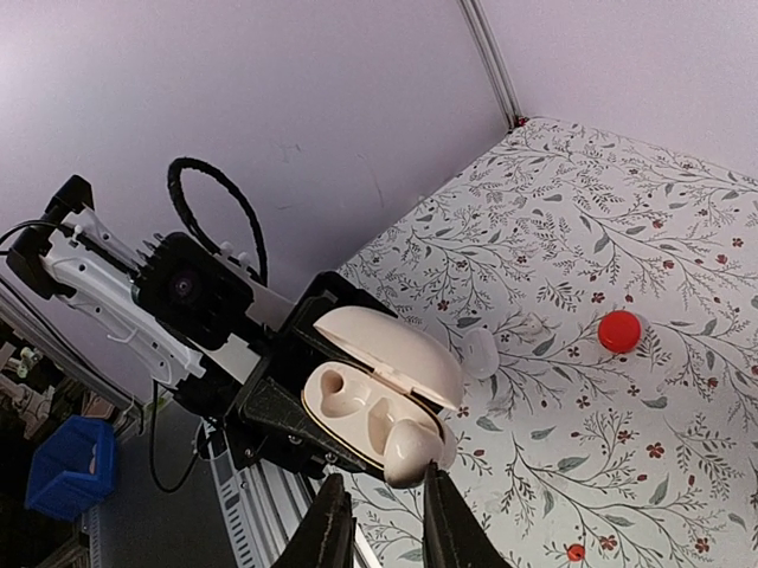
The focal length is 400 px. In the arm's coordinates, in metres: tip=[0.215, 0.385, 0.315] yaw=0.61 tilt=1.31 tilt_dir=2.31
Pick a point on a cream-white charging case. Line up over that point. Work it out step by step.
Cream-white charging case: at (370, 408)
Spot straight below the gripper: (539, 567)
Gap right in the image ≈ -0.006 m
Gap up in the image ≈ 0.026 m
Image right, in the arm's axes = (cos(yaw), sin(yaw)) = (cos(0.61), sin(0.61)) = (0.820, 0.573)
Image up, in the arm's axes = (-sin(yaw), cos(yaw)) = (-0.573, 0.820)
Move = gap right × image right + gap up × image up = -0.006 × (0.820, 0.573) + 0.026 × (-0.573, 0.820) = (-0.020, 0.018) m
Target = tip + move = (0.215, 0.385) + (-0.020, 0.018) = (0.195, 0.403) m
Distance to move = √((-0.020)² + 0.018²) = 0.027 m
Lined up to begin with (within 0.02 m)? 0.027 ≥ 0.02, so no
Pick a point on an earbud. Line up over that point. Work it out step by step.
Earbud: at (415, 446)
Spot straight below the gripper: (539, 567)
Gap right in the image ≈ 0.007 m, ignoring height (the point only appears left of the landing spot because of the viewpoint)
Gap up in the image ≈ 0.011 m
Image right, in the arm's axes = (cos(yaw), sin(yaw)) = (cos(0.61), sin(0.61)) = (0.820, 0.573)
Image up, in the arm's axes = (-sin(yaw), cos(yaw)) = (-0.573, 0.820)
Move = gap right × image right + gap up × image up = 0.007 × (0.820, 0.573) + 0.011 × (-0.573, 0.820) = (-0.001, 0.013) m
Target = tip + move = (0.215, 0.385) + (-0.001, 0.013) = (0.214, 0.398) m
Distance to move = √((-0.001)² + 0.013²) = 0.013 m
Lined up to begin with (within 0.02 m)? 0.013 < 0.02, so yes
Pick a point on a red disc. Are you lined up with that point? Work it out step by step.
Red disc: at (620, 331)
Spot straight below the gripper: (539, 567)
Gap right in the image ≈ 0.141 m
Gap up in the image ≈ 0.207 m
Image right, in the arm's axes = (cos(yaw), sin(yaw)) = (cos(0.61), sin(0.61)) = (0.820, 0.573)
Image up, in the arm's axes = (-sin(yaw), cos(yaw)) = (-0.573, 0.820)
Move = gap right × image right + gap up × image up = 0.141 × (0.820, 0.573) + 0.207 × (-0.573, 0.820) = (-0.003, 0.251) m
Target = tip + move = (0.215, 0.385) + (-0.003, 0.251) = (0.212, 0.636) m
Distance to move = √((-0.003)² + 0.251²) = 0.251 m
Lined up (within 0.02 m)? 0.251 ≥ 0.02, so no
